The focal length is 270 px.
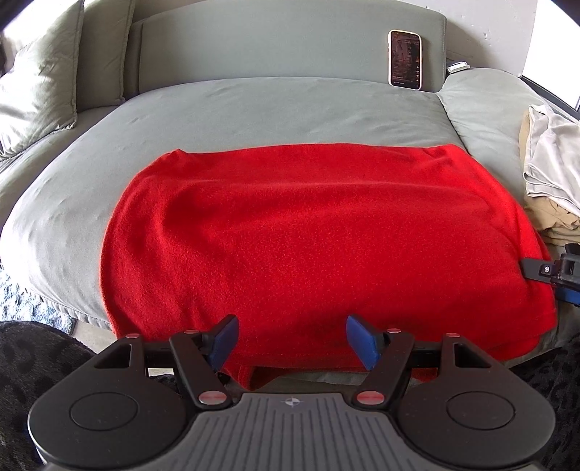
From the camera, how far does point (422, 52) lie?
456 mm

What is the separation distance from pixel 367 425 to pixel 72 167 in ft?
1.661

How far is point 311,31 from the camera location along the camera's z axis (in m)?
0.488

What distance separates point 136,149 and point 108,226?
0.215 metres

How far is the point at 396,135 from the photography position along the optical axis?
340 mm

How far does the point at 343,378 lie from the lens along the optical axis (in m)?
0.198

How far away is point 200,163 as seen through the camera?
27.1 centimetres

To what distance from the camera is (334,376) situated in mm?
200

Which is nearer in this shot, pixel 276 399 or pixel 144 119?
pixel 276 399

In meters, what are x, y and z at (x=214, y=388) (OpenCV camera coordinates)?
(-0.022, 0.037, 0.065)

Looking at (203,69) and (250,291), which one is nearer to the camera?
(250,291)

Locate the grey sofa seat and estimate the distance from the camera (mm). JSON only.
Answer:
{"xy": [254, 109], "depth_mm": 397}

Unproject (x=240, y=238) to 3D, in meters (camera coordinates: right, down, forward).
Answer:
(-0.038, -0.012, 0.188)

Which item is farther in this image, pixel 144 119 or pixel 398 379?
pixel 144 119

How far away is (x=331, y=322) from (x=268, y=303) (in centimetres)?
4.2

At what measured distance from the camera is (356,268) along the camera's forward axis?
0.175 meters

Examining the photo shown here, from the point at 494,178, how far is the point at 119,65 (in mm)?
923

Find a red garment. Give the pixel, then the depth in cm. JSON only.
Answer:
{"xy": [319, 232], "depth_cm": 19.0}

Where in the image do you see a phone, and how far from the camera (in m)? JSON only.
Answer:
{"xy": [404, 59], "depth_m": 0.474}

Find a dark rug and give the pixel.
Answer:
[32,355]

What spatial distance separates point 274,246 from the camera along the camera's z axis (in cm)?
18.5
